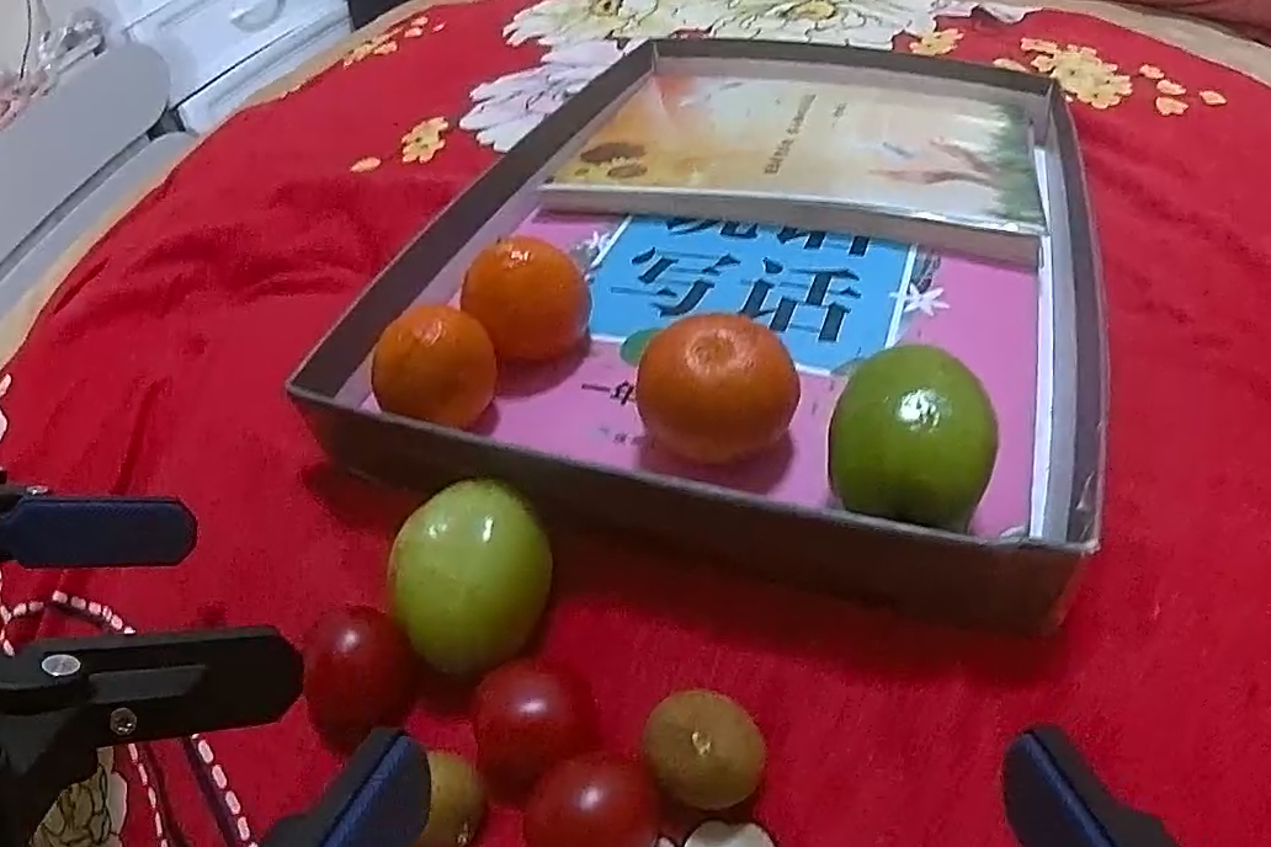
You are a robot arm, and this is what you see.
[request] Does the green fruit at (914,433) fall inside the right half of the frame?
[reply] Yes
[request] To slide the green fruit at (914,433) toward the centre of the photo, which side of it should you push on, left or right?
[reply] Right
